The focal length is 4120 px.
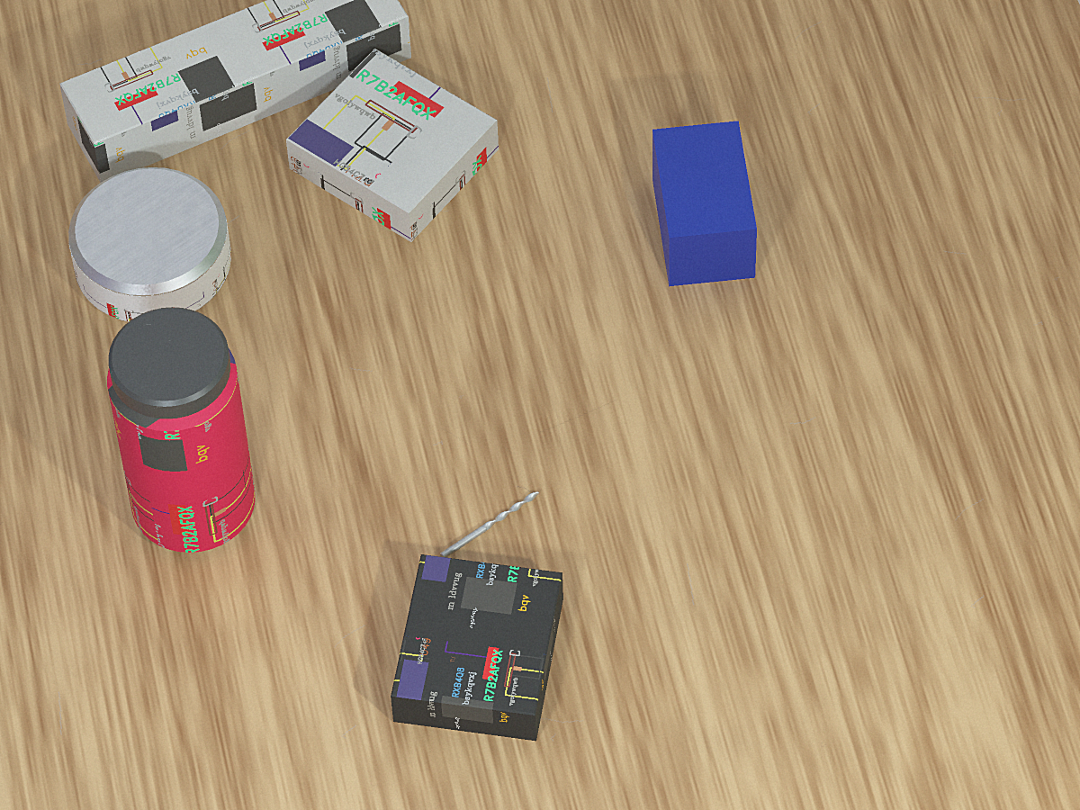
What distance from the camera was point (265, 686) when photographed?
208.3cm

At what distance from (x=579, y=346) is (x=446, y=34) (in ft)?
0.744

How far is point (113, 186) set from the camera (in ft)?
7.276

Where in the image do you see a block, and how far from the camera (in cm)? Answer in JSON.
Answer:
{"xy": [704, 203], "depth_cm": 219.1}

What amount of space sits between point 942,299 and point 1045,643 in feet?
0.716

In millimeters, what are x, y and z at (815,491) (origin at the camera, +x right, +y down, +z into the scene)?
(143, 45, 2141)

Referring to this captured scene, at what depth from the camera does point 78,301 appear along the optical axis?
7.280 ft

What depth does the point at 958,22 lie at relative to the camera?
2.312m

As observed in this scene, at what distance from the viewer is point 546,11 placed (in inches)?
91.48

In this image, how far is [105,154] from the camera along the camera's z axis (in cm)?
224.3

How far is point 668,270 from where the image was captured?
7.247 feet

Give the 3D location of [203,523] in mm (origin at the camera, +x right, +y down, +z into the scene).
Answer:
(-171, 60, 2101)

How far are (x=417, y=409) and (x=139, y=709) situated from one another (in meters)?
0.226

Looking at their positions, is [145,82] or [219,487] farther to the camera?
[145,82]

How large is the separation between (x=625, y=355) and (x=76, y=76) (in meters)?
0.342

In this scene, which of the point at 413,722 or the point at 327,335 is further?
the point at 327,335

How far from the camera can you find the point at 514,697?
2.045 metres
